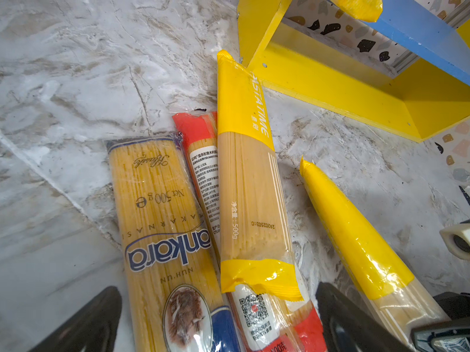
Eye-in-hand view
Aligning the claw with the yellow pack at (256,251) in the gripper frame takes 0.032 m right and 0.036 m down.
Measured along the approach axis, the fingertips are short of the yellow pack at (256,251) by 0.067 m.
